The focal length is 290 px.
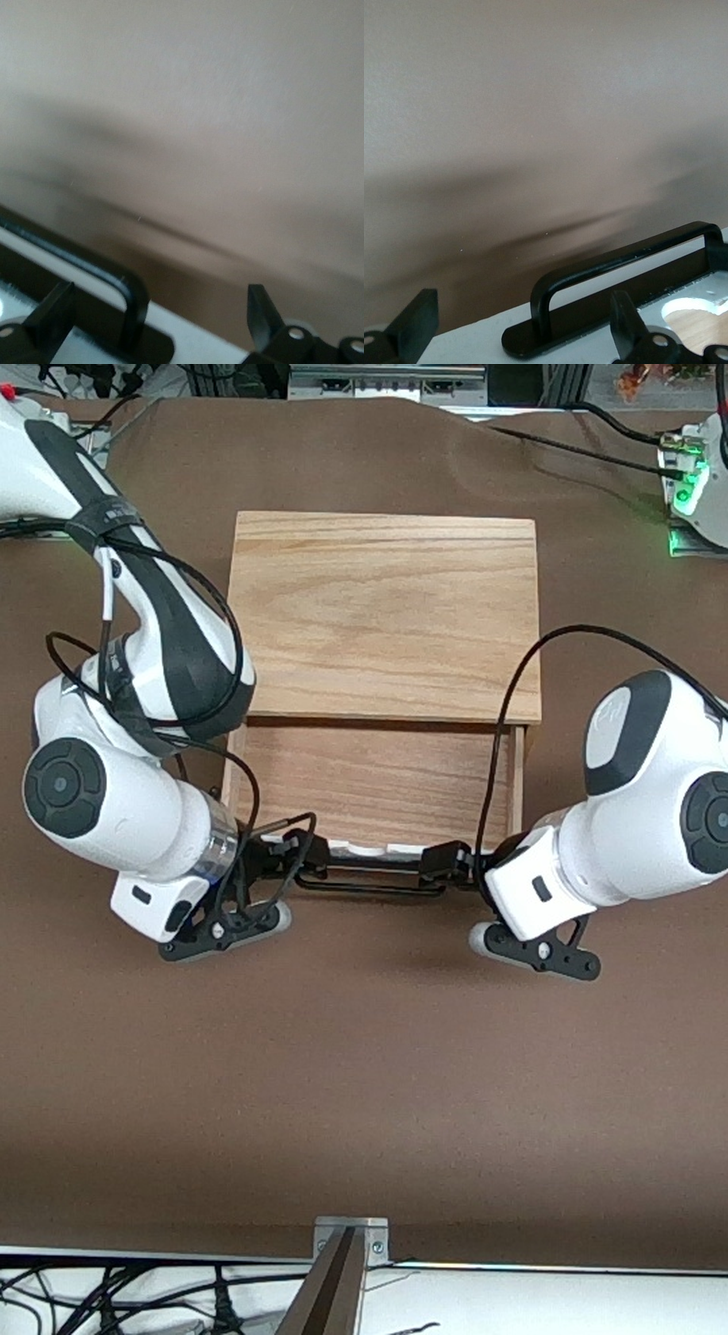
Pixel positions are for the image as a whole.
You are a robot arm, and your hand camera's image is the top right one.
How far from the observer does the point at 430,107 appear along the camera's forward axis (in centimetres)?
26.6

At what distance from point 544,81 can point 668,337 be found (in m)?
0.270

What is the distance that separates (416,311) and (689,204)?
1.403 ft

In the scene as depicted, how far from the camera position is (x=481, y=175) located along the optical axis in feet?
0.968

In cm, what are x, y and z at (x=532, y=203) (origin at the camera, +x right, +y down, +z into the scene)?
(-1.5, 2.4, 32.5)

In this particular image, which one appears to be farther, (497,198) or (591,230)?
(591,230)

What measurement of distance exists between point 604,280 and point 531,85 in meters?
0.204

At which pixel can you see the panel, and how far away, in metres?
(469, 343), 0.191 metres

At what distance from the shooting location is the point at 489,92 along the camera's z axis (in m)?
0.289

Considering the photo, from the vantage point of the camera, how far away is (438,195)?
0.278 metres

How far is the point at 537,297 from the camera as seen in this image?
185mm

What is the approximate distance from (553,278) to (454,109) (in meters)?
0.181

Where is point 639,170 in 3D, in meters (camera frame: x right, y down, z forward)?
(0.125, -0.016, 0.393)

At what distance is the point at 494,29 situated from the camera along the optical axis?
0.932 ft

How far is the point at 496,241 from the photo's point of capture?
0.312 meters

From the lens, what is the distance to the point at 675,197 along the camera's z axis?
43.3cm

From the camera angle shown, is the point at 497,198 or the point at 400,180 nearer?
the point at 400,180

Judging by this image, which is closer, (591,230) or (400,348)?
(400,348)
